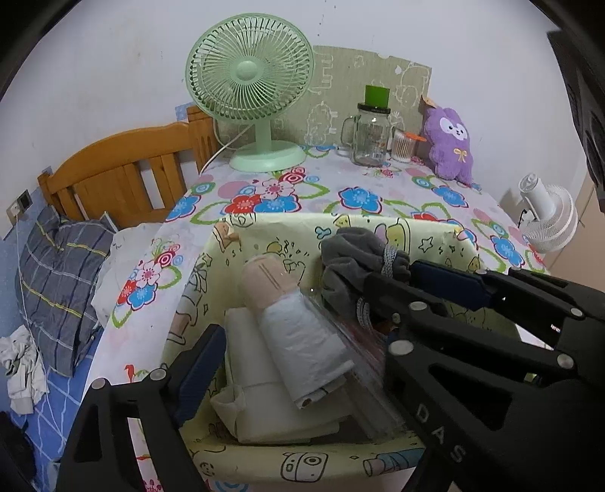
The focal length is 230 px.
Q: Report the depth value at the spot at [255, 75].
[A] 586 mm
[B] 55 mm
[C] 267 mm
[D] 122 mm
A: [C] 267 mm
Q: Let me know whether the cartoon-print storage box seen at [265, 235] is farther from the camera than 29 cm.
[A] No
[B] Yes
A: [A] No
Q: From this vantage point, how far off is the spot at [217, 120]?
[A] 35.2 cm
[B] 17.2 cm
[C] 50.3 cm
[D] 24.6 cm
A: [C] 50.3 cm
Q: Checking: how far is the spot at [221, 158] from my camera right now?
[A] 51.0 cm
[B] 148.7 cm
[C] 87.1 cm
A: [A] 51.0 cm
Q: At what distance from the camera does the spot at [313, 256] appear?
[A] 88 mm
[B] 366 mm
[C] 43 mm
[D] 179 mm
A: [D] 179 mm
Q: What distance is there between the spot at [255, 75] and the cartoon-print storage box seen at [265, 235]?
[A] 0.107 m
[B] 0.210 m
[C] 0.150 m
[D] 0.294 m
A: [D] 0.294 m
